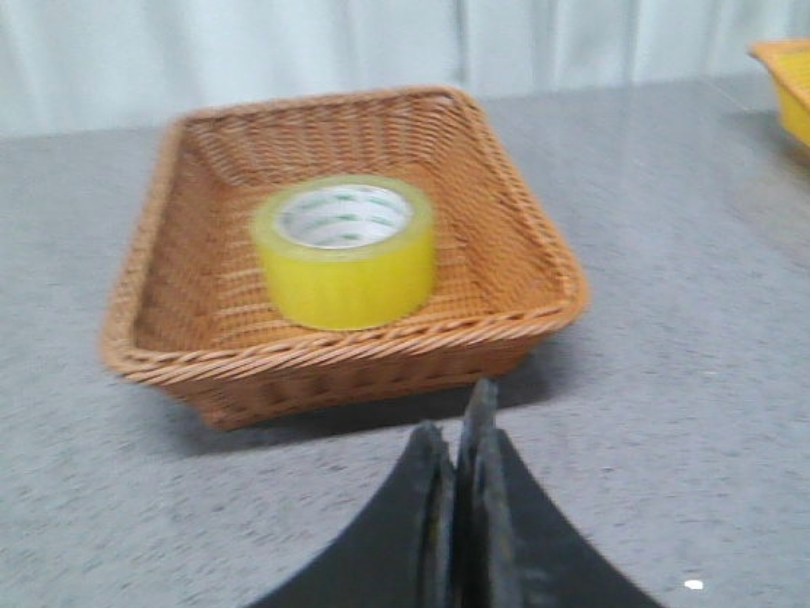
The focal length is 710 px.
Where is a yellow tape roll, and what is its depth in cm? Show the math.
Pixel: (335, 253)
Edges: (261, 258), (433, 247)
Size in pixels = √((433 − 261)² + (258 − 247)²) = 172 px
Real size ≈ 10.1 cm
Depth = focal length × real size ÷ size in pixels = 710 × 10.1 ÷ 172 = 41.7 cm
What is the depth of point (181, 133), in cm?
55.5
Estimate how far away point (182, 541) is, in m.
0.328
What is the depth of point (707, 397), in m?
0.397
